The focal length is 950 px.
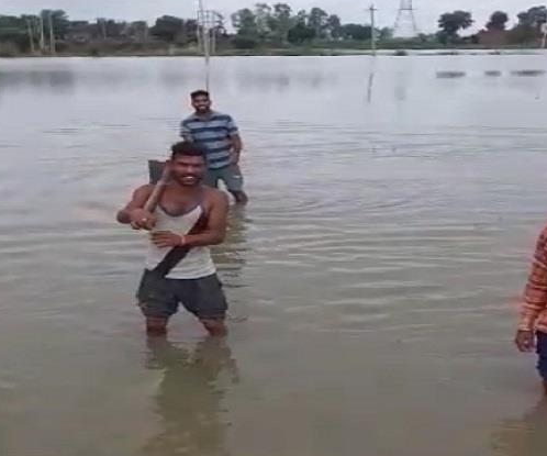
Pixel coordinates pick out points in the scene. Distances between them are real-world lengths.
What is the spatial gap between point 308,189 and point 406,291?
5.21 metres

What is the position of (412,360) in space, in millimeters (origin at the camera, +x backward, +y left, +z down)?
(-6184, -908, 869)

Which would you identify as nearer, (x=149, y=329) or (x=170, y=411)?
(x=170, y=411)

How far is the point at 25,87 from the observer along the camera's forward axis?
4076 cm

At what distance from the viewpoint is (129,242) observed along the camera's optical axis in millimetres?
9666

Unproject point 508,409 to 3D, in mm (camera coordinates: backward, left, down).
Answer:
(-5378, -1334, 1031)

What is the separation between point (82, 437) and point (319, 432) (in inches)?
49.6

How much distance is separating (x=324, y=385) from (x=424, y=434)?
86 centimetres

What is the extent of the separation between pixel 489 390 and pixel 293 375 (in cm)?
120

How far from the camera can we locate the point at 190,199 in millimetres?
5936

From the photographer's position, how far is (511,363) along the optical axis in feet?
20.1

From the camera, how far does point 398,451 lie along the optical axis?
4881mm

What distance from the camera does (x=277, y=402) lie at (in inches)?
217

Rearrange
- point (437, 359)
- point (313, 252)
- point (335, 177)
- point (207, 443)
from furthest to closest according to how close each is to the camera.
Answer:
1. point (335, 177)
2. point (313, 252)
3. point (437, 359)
4. point (207, 443)

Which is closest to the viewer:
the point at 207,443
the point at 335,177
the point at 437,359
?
the point at 207,443

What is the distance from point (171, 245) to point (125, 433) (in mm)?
1225

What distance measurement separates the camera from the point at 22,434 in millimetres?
5100

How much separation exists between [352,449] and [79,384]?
1855mm

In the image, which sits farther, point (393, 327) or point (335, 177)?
point (335, 177)

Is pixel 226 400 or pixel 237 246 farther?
pixel 237 246

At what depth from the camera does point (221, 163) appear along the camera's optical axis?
424 inches

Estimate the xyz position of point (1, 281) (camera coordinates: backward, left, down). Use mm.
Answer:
(-8277, 2366, 468)

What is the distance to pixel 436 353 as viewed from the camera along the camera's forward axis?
6.33 meters
